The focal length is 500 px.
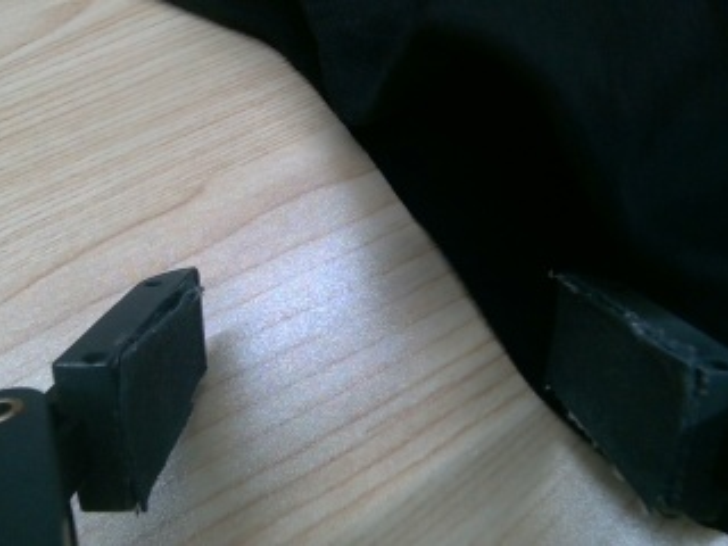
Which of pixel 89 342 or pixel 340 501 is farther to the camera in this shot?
pixel 340 501

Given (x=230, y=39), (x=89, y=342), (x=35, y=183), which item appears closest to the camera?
(x=89, y=342)

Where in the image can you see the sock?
[640, 137]

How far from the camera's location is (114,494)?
0.06 m

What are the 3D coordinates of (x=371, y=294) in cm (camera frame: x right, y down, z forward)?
(0.1, 0.5, 11.3)

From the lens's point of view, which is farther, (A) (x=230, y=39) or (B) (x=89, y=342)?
(A) (x=230, y=39)

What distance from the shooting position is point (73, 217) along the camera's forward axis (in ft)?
0.39

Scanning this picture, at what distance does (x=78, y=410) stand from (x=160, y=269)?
0.06m

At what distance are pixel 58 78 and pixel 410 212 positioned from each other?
0.11 metres

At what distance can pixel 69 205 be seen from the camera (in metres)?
0.12

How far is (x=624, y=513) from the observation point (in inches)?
3.71

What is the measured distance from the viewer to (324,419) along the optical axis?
9.8cm

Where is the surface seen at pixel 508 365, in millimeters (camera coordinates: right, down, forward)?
(30, 19, 105)

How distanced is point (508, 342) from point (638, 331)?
0.03 m

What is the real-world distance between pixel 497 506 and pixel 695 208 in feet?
0.22

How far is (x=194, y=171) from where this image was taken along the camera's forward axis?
0.416 feet

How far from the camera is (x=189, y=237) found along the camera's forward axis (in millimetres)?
117

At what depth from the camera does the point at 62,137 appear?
0.426 feet
